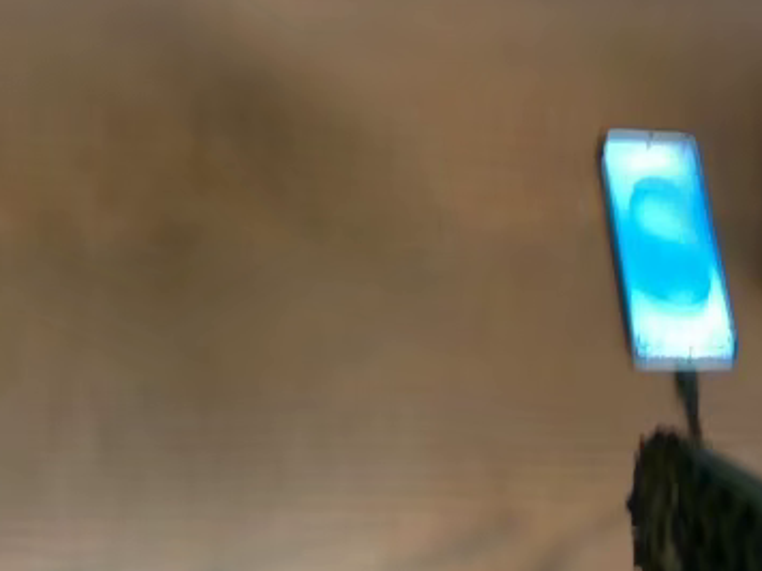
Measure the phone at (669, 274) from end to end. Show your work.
Physical size ≈ 17.2 cm
Edge pixels: (641, 131), (688, 368)
Size in the image = √((688 − 641)² + (368 − 131)²) = 242 px
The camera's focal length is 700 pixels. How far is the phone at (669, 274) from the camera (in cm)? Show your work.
Distance = focal length × physical size ÷ size in the image = 700 × 17.2 ÷ 242 = 49.8 cm
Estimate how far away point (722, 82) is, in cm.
54.2
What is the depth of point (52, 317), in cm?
40.1
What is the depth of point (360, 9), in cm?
50.9
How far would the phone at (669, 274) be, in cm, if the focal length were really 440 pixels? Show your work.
Distance = focal length × physical size ÷ size in the image = 440 × 17.2 ÷ 242 = 31.3 cm
